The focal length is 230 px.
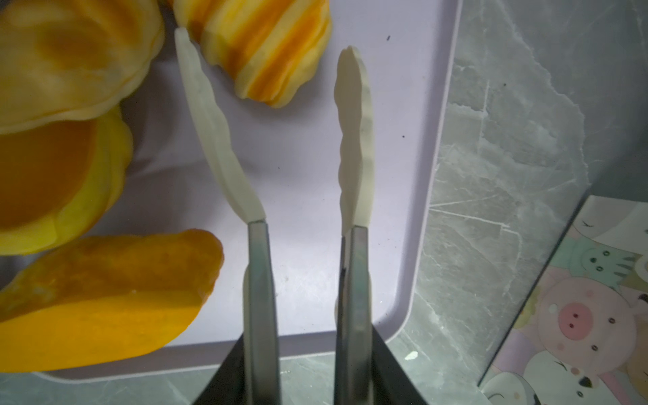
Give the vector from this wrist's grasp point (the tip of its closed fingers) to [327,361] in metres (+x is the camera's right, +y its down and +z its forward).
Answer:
(0.015, 0.077, 0.102)

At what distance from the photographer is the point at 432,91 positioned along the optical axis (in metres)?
0.155

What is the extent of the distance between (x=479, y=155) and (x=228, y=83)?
19.2 centimetres

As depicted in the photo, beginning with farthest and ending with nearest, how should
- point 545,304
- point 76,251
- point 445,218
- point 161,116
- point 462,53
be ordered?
point 545,304 → point 445,218 → point 462,53 → point 161,116 → point 76,251

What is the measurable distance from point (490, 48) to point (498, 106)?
0.039 m

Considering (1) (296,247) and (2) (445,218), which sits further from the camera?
(2) (445,218)

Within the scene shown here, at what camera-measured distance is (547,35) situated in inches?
6.61

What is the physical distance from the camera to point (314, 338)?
182 millimetres

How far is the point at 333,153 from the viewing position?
0.153 meters

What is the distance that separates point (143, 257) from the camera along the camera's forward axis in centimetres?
9.6

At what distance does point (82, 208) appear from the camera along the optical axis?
87 millimetres

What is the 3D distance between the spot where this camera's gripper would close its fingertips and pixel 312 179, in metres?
0.090

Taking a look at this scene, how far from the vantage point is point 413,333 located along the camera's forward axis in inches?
8.18

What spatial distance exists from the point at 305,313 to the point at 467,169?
0.551ft

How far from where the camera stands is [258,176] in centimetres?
14.7

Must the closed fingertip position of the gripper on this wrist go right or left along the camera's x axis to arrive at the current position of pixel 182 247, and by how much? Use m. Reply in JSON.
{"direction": "left", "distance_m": 0.056}

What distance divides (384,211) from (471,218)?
0.084m

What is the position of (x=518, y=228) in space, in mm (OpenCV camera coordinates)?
(188, 20, 203)

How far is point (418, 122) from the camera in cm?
16.0

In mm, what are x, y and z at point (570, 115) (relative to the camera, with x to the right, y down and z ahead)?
(215, -69, 187)

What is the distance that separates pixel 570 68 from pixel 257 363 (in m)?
0.285

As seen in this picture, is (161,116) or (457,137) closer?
(161,116)

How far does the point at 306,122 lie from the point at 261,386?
0.128 metres

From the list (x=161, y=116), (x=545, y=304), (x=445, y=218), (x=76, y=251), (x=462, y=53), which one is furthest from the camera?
(x=545, y=304)

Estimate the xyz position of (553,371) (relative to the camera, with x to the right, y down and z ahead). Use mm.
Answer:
(205, 131, 190)

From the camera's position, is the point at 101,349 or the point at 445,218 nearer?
the point at 101,349

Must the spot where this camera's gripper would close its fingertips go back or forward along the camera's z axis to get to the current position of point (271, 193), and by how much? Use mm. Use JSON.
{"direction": "forward", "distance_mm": 57}
